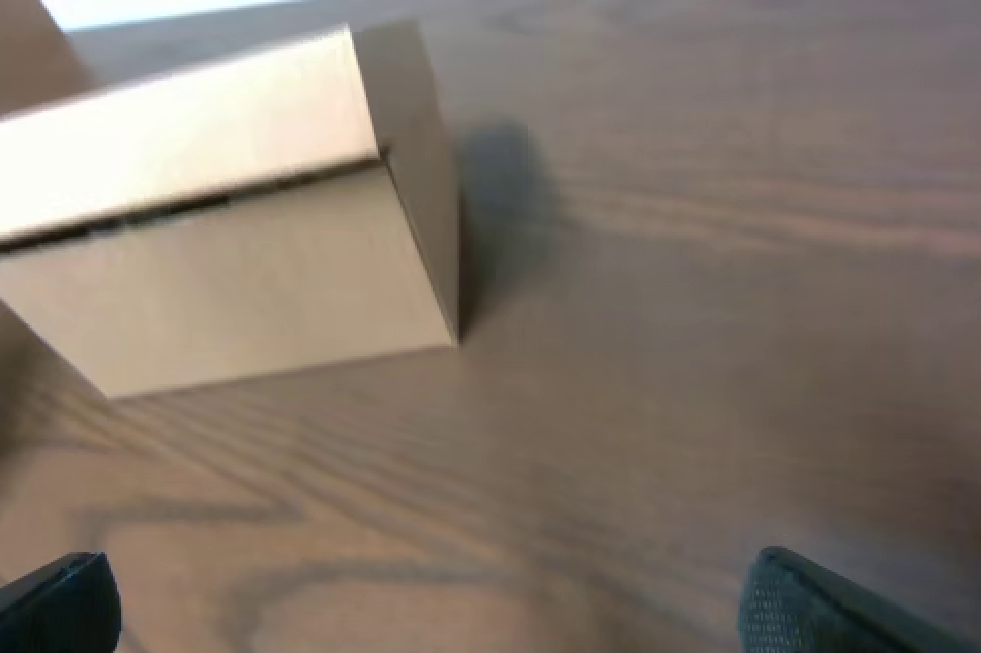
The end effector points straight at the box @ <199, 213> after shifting 8.7 centimeters to the left and 1.9 centimeters up.
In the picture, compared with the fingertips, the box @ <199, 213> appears higher.
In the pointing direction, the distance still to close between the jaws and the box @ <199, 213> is 17.7 centimeters.
